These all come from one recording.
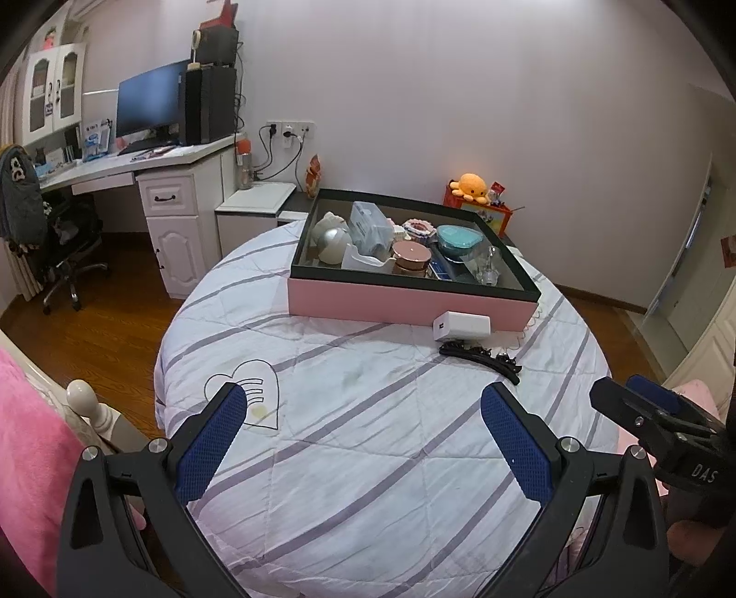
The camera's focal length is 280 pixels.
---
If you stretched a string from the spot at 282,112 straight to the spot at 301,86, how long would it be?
17.2 centimeters
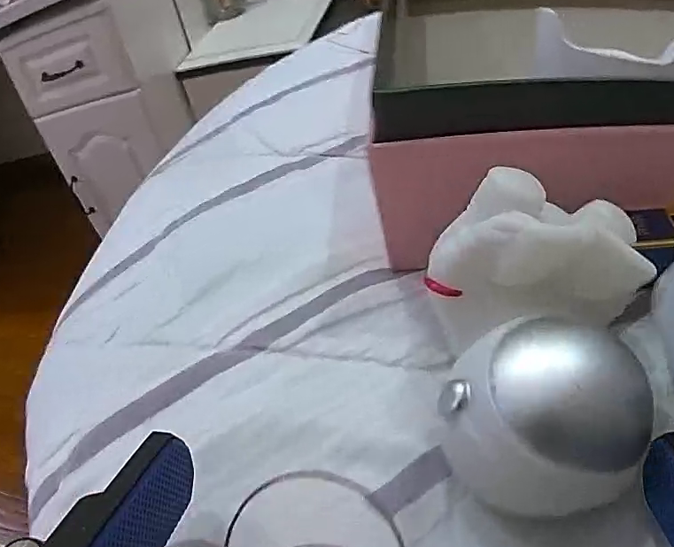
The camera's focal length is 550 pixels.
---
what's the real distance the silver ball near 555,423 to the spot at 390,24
14.9 centimeters
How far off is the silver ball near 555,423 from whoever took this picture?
8.7 centimeters
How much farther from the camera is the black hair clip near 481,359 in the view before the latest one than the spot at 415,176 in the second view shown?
12.6 centimeters
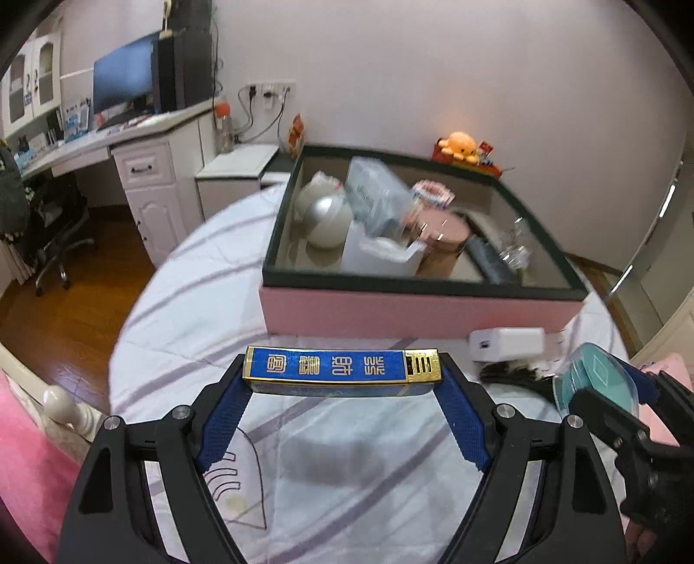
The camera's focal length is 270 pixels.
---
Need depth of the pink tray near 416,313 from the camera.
16.8 centimeters
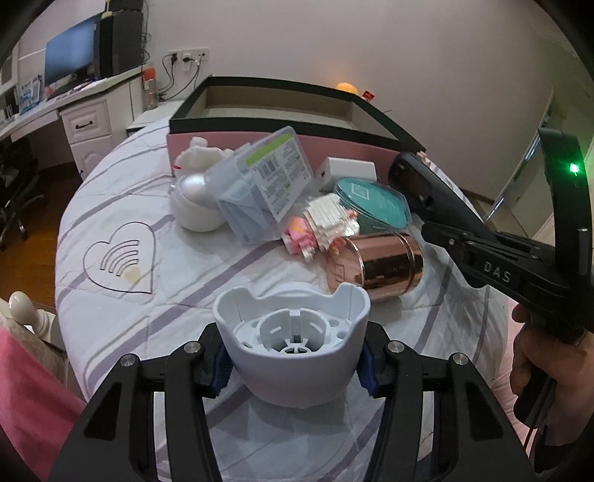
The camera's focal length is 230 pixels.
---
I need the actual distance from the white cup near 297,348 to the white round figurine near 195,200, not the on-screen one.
10.9 centimeters
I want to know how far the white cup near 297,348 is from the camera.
8.6 centimeters
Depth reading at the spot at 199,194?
13.8 centimeters
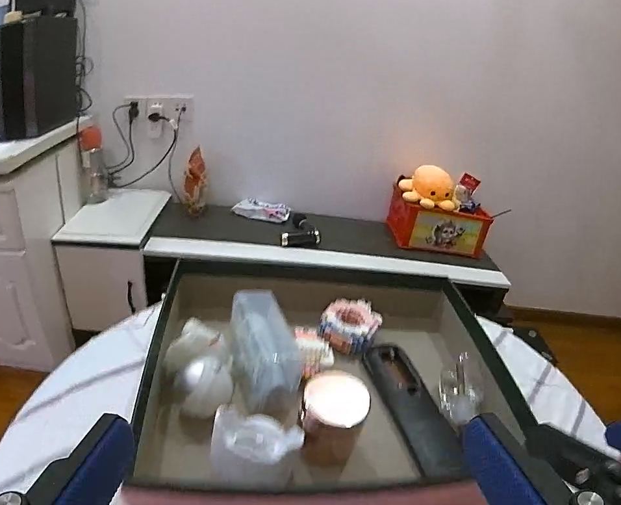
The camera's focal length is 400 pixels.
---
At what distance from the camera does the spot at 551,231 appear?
159.7 centimeters
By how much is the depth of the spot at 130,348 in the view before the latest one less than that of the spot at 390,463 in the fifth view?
16.6 centimeters
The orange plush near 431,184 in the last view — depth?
125.0 centimeters
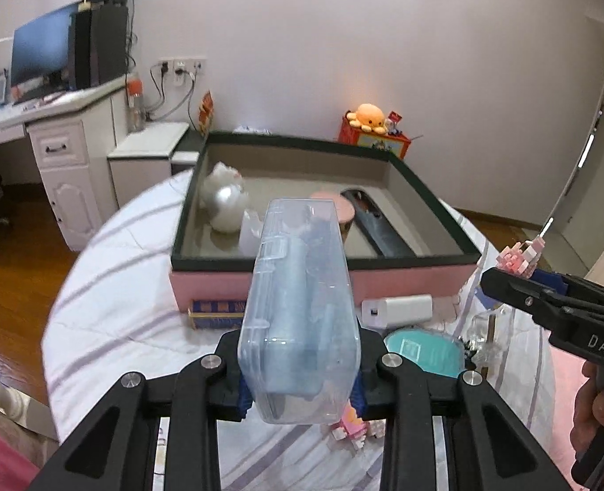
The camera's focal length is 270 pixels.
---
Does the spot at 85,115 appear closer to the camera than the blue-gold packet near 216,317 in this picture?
No
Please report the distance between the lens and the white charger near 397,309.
19.8 centimeters
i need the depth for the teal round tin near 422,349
18.0 centimeters
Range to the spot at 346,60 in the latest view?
112.5 centimeters
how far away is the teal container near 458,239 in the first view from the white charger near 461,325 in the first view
15.8 centimeters
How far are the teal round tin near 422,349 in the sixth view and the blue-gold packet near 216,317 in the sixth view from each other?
15.5 centimeters
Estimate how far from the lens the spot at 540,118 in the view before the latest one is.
134.9 centimeters
